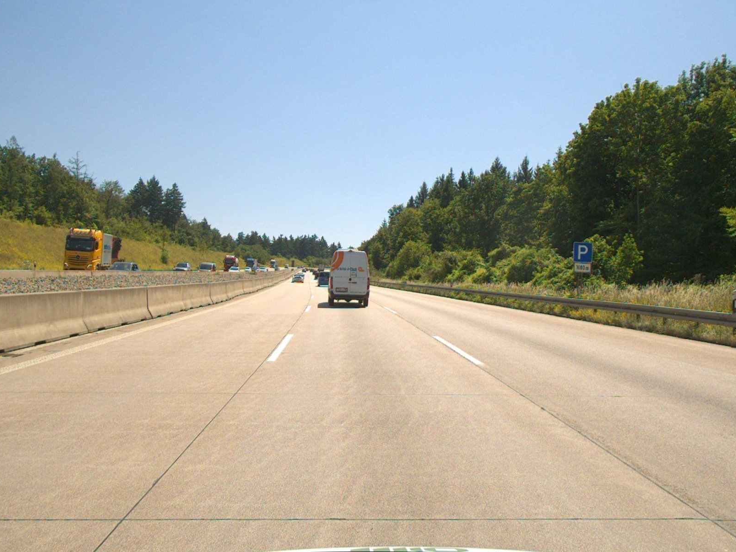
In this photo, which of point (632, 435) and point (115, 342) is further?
point (115, 342)

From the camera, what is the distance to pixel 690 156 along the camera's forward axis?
204ft

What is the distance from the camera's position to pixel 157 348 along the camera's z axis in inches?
600

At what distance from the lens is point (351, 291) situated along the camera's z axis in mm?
34524

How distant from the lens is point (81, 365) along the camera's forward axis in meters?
12.3

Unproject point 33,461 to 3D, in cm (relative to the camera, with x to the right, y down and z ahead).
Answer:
(-273, 144, 608)

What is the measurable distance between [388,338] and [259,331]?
148 inches

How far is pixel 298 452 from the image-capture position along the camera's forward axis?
6.48 metres

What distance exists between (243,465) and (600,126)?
210 feet

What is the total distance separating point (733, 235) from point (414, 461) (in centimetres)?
5265

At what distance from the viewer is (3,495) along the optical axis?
5.17 metres

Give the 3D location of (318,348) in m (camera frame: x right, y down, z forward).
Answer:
(-1.04, 1.45, 15.62)

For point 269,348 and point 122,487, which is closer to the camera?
point 122,487

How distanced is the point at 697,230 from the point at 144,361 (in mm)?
52881

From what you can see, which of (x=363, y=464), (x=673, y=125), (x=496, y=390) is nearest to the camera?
(x=363, y=464)

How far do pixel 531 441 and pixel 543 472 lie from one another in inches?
45.2

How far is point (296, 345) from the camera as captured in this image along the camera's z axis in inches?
638

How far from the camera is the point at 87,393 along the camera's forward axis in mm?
9516

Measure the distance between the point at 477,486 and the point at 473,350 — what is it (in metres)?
10.3

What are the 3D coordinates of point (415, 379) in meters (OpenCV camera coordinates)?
(0.71, 1.47, 11.08)

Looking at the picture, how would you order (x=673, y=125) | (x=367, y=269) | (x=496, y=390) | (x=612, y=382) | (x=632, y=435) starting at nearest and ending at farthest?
(x=632, y=435) → (x=496, y=390) → (x=612, y=382) → (x=367, y=269) → (x=673, y=125)

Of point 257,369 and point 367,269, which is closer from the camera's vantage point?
point 257,369

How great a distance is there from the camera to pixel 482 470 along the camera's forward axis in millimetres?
5880
